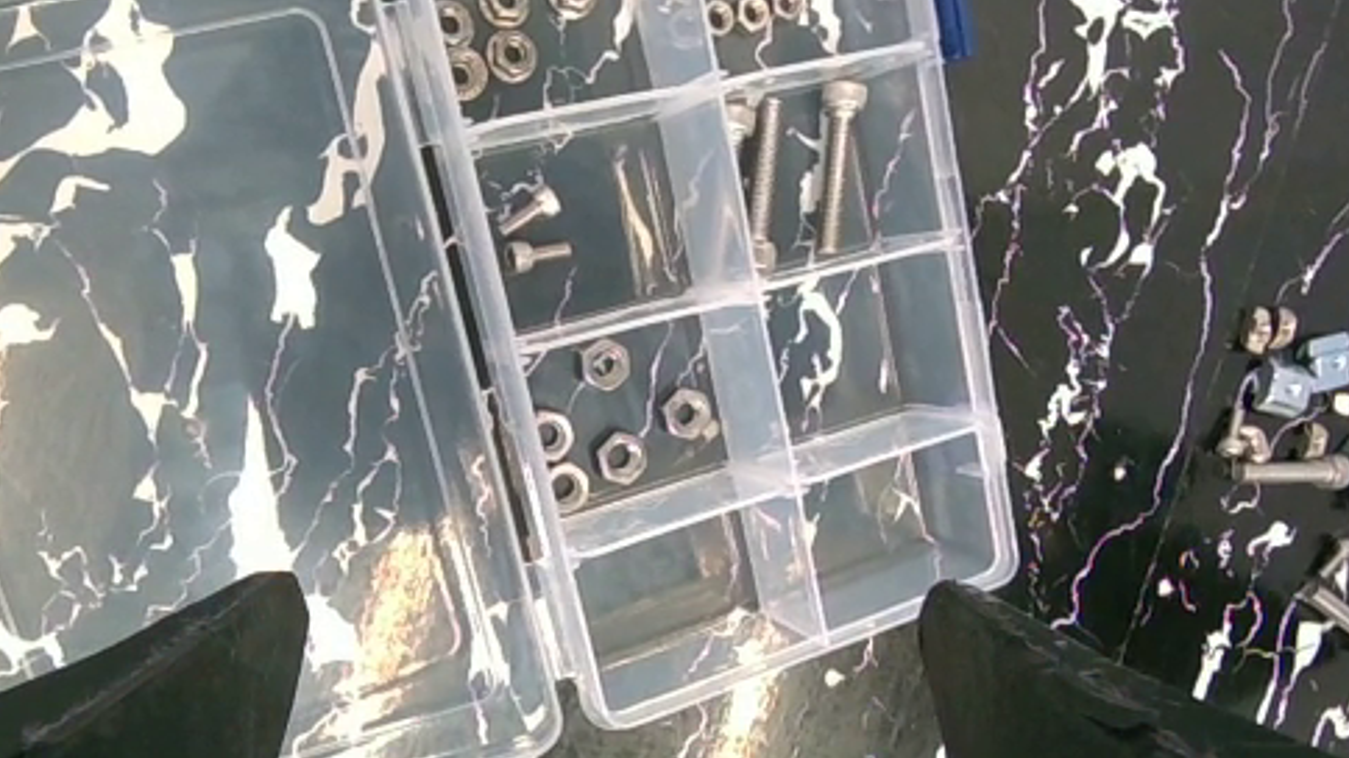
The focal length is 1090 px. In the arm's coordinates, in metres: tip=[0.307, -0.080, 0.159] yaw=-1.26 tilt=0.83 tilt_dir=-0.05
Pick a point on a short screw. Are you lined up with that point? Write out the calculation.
Short screw: pixel (544, 204)
Going straight down, the gripper lands at: (415, 483)
Error right in the image ≈ 0.033 m
Error up in the image ≈ 0.073 m
Image right, in the arm's axes = (cos(yaw), sin(yaw)) = (cos(-1.26), sin(-1.26)) = (0.306, -0.952)
Image up, in the arm's axes = (-sin(yaw), cos(yaw)) = (0.952, 0.306)
Move = error right × image right + error up × image up = 0.033 × (0.306, -0.952) + 0.073 × (0.952, 0.306) = (0.080, -0.009) m
Target = tip + move = (0.307, -0.080) + (0.080, -0.009) = (0.387, -0.089) m
Length of the move = √(0.080² + (-0.009)²) = 0.081 m
Lined up (within 0.02 m)? 0.081 ≥ 0.02, so no
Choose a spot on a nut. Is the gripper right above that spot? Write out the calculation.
Nut: pixel (625, 455)
Going straight down, the gripper lands at: (415, 483)
Error right in the image ≈ 0.059 m
Error up in the image ≈ 0.006 m
Image right, in the arm's axes = (cos(yaw), sin(yaw)) = (cos(-1.26), sin(-1.26)) = (0.306, -0.952)
Image up, in the arm's axes = (-sin(yaw), cos(yaw)) = (0.952, 0.306)
Move = error right × image right + error up × image up = 0.059 × (0.306, -0.952) + 0.006 × (0.952, 0.306) = (0.024, -0.054) m
Target = tip + move = (0.307, -0.080) + (0.024, -0.054) = (0.331, -0.134) m
Length of the move = √(0.024² + (-0.054)²) = 0.059 m
Lined up (within 0.02 m)? 0.059 ≥ 0.02, so no
